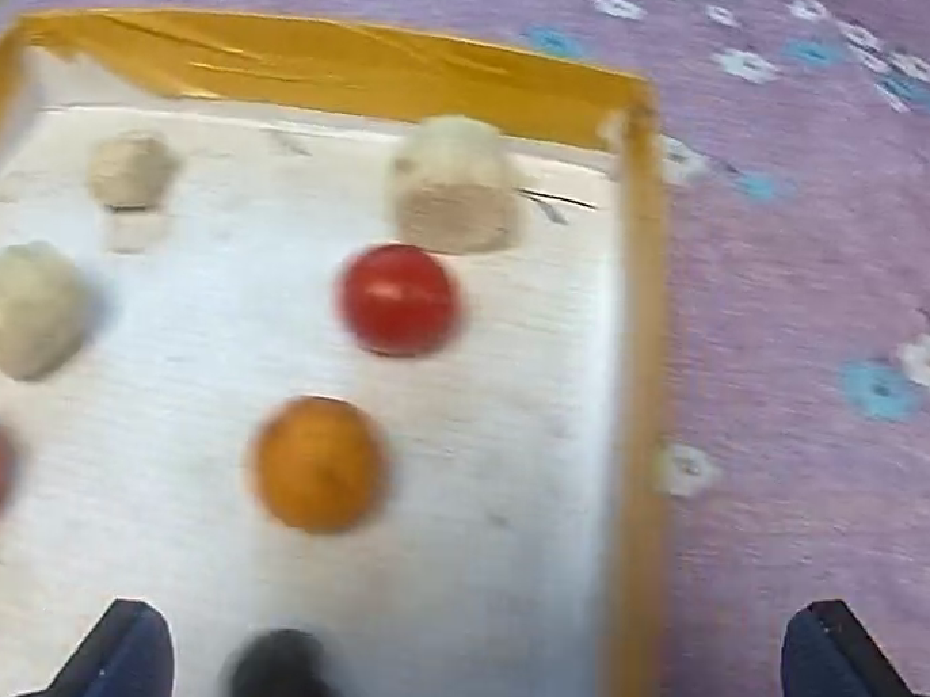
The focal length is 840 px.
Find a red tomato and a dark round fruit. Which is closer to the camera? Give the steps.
Red tomato: pixel (400, 299), depth ≈ 21.4 cm
Dark round fruit: pixel (285, 688), depth ≈ 16.0 cm
Compare the depths: 16.0 < 21.4
Closer to the camera: dark round fruit
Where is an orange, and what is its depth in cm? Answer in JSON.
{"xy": [319, 464], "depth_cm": 18.2}
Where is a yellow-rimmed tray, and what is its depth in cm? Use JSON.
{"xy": [644, 393], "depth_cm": 19.2}
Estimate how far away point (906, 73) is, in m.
0.338
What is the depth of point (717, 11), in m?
0.352
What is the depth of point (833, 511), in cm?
21.0
